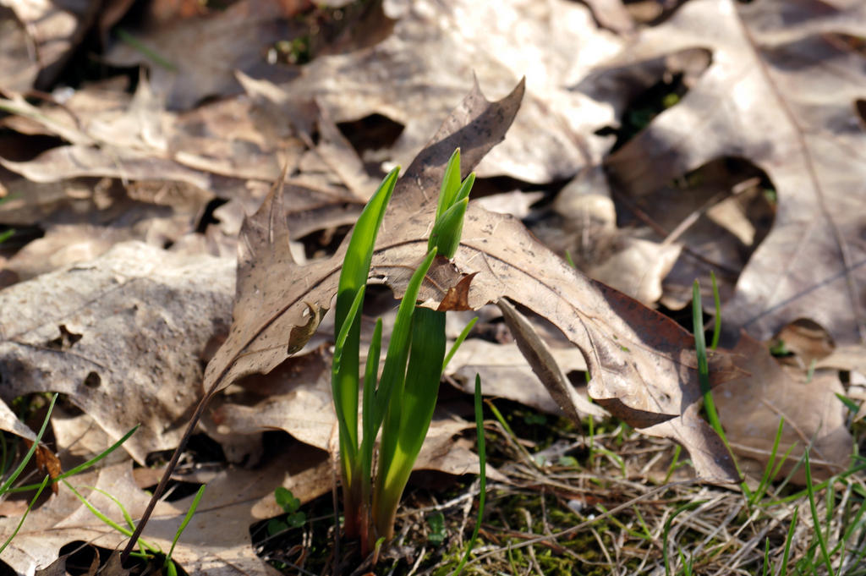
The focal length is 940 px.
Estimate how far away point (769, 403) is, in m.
0.303
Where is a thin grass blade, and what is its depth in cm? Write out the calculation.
Location: (185, 523)
Opposite edges: (164, 566), (205, 484)
Size in pixels = √((205 - 164)² + (566 - 484)²) = 92 px
True size ≈ 2.2 cm
Depth = focal length × true size / size in pixels = 940 × 2.2 / 92 = 22.5 cm
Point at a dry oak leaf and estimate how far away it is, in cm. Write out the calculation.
Location: (504, 269)
Opposite edges: (244, 226), (729, 369)
Size in pixels = √((729 - 244)² + (369 - 226)²) = 506 px
True size ≈ 13.2 cm
Depth = focal length × true size / size in pixels = 940 × 13.2 / 506 = 24.5 cm
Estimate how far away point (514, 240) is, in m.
0.251
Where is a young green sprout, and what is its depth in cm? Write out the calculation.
Location: (401, 368)
Opposite edges: (363, 551), (457, 153)
Size in pixels = √((457 - 363)² + (551 - 153)²) = 409 px
True size ≈ 10.0 cm
Depth = focal length × true size / size in pixels = 940 × 10.0 / 409 = 23.0 cm
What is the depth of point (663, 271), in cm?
34.9
